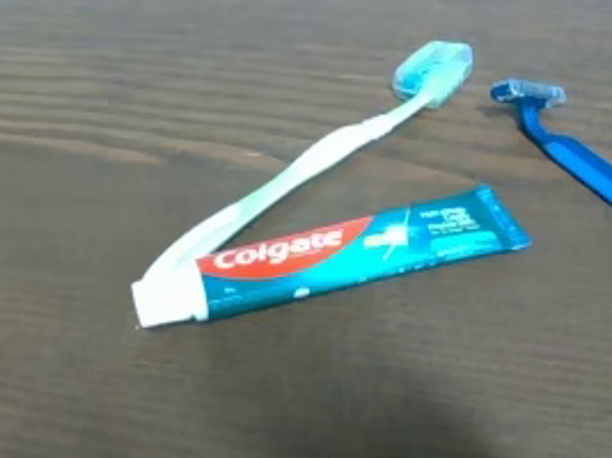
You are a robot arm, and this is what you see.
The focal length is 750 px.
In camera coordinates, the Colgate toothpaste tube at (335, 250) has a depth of 268 millimetres.
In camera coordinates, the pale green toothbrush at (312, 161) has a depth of 312 millimetres.
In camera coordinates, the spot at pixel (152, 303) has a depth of 256 millimetres.
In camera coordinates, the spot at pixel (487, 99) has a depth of 352 millimetres.
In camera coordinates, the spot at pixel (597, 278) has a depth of 280 millimetres.
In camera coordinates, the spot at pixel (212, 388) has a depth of 245 millimetres.
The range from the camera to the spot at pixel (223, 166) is 319 millimetres.
